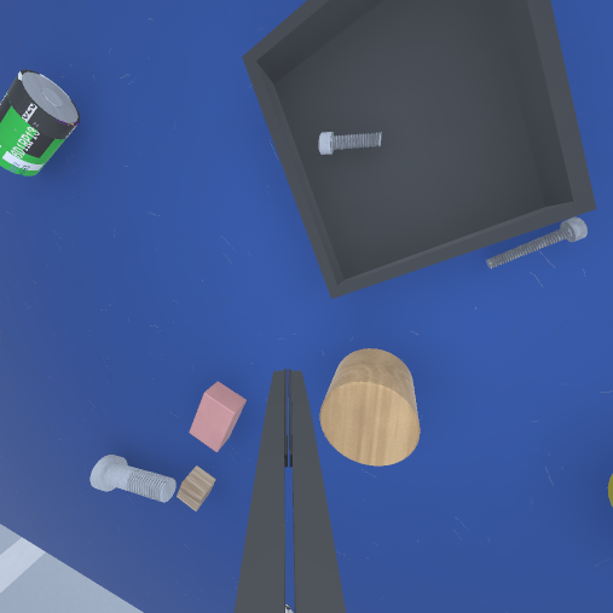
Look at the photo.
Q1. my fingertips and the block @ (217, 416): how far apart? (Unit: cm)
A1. About 9.1 cm

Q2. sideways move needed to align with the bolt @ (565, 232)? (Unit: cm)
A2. Right 11.5 cm

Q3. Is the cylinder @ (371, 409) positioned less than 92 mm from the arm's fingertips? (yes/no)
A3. Yes

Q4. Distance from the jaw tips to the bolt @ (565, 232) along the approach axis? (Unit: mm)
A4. About 37 mm

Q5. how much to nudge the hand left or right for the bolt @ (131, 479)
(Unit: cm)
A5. Left 14.3 cm

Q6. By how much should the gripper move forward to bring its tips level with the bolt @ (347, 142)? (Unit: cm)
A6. About 8.3 cm

